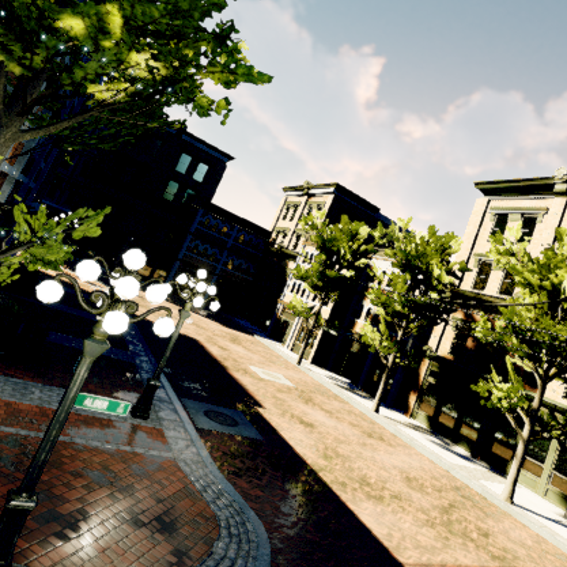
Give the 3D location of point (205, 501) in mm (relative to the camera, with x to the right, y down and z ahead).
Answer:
(-1323, 3882, 8437)

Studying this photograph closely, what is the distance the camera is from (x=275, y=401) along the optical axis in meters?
17.8

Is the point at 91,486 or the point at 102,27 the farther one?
the point at 91,486

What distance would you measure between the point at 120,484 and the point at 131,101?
607 centimetres

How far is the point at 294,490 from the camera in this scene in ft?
34.1

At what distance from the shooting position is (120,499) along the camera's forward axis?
24.4 ft

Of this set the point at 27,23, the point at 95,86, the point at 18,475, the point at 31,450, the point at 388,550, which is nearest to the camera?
the point at 27,23

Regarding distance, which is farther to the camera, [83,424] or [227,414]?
[227,414]

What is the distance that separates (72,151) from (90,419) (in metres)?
39.9

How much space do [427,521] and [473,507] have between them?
11.8ft

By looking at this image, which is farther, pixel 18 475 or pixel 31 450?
pixel 31 450

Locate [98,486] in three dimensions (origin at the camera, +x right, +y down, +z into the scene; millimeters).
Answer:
(-2849, 3156, 7566)

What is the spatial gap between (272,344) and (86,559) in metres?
28.7

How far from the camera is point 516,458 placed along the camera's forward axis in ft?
51.4

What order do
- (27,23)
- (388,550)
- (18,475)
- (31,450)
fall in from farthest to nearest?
(388,550) > (31,450) > (18,475) > (27,23)

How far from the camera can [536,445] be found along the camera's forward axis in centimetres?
1879

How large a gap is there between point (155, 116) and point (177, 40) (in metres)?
1.05

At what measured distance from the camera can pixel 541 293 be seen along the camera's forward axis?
603 inches

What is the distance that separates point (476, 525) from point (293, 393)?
969 centimetres

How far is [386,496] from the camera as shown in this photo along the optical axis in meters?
12.1

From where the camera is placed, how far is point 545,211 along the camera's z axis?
852 inches

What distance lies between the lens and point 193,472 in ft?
30.0

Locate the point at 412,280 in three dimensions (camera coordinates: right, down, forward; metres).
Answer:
(6.81, -0.19, 22.06)
